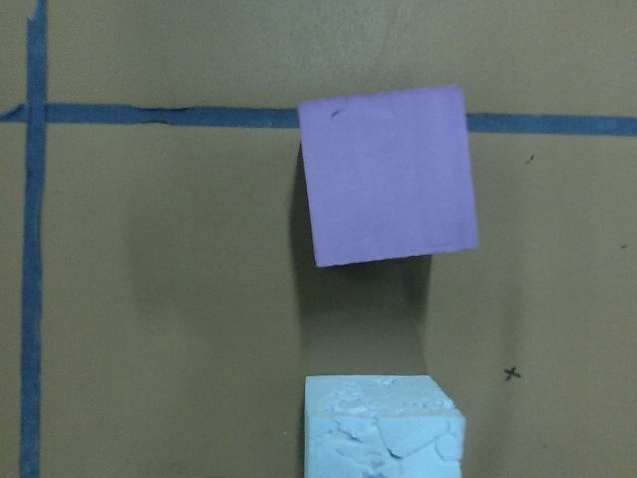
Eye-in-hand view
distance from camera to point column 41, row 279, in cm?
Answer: ~24.1 centimetres.
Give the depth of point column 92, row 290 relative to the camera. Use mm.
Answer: ~240 millimetres.
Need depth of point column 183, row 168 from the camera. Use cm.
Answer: ~24.5 centimetres.
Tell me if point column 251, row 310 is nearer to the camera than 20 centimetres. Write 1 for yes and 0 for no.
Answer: 0
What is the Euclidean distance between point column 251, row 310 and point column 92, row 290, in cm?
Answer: ~8.4 centimetres.
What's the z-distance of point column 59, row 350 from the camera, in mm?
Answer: ~239 millimetres.
